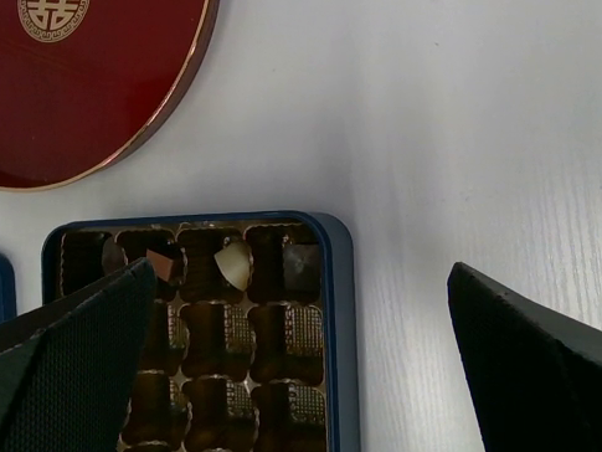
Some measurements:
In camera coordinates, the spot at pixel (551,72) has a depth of twenty-six centimetres.
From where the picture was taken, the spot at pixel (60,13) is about thirty-six centimetres away.
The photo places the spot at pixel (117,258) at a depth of thirty-two centimetres.
